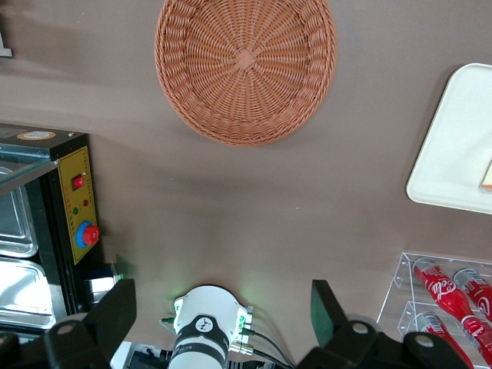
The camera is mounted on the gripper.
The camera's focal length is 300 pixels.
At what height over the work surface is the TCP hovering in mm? 447mm
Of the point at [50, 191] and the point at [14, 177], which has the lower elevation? the point at [50, 191]
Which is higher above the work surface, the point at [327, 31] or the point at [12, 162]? the point at [12, 162]
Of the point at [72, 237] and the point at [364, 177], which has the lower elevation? the point at [364, 177]
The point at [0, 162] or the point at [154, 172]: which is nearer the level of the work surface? the point at [154, 172]
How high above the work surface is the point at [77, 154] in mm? 50mm
